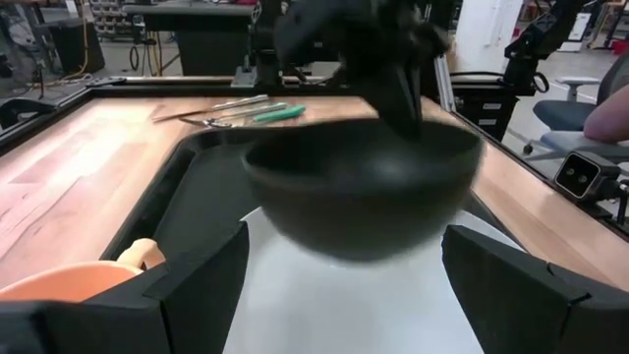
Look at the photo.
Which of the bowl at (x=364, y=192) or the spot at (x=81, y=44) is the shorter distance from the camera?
bowl at (x=364, y=192)
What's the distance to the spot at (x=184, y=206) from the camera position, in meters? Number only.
0.367
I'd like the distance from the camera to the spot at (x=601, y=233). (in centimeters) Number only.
33.7
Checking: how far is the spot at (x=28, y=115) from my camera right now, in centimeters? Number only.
54.2
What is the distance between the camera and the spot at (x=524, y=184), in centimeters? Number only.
42.8
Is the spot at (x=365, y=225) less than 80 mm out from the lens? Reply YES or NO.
NO
